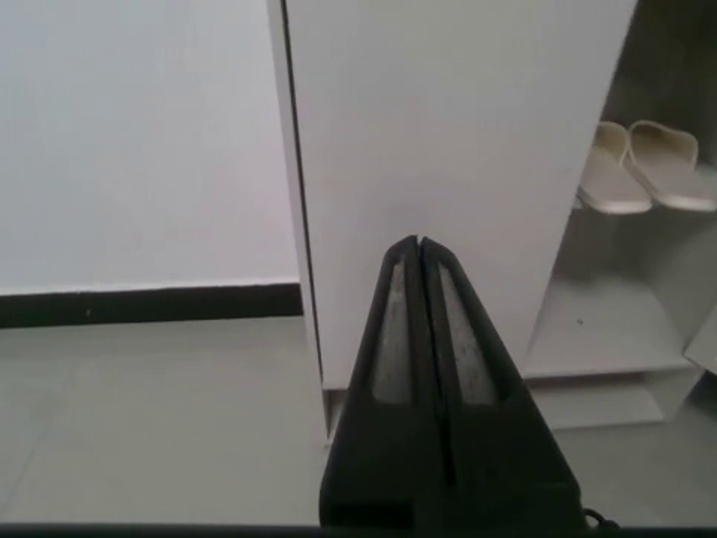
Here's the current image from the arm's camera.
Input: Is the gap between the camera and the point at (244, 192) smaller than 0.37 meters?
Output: no
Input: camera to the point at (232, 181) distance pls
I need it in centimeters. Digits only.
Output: 69.1
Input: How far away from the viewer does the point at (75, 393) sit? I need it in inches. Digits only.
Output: 29.3
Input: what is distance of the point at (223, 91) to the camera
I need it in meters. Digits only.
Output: 0.613
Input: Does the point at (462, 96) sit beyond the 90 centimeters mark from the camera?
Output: no
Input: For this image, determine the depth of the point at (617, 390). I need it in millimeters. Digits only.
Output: 707
